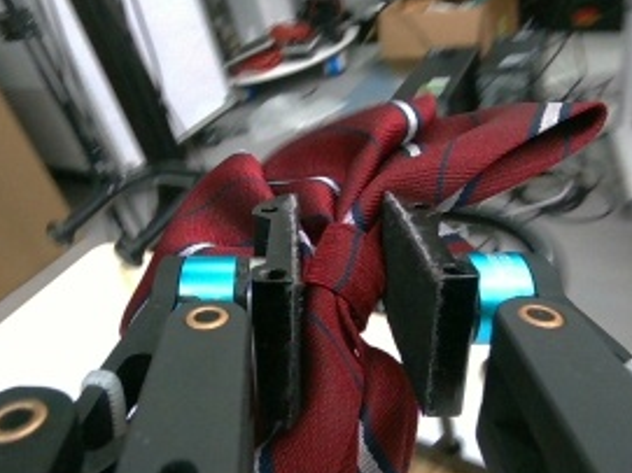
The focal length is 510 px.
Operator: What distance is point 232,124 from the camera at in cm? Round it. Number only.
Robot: 248
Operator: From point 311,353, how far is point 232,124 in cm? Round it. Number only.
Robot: 249
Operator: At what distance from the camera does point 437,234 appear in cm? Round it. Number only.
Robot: 9
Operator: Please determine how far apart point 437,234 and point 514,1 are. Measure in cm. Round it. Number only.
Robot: 271
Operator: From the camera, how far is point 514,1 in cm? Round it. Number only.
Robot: 239
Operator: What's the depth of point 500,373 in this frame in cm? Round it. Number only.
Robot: 7
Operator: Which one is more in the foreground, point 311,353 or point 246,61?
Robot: point 311,353
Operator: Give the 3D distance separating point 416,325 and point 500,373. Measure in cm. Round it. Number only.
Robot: 2
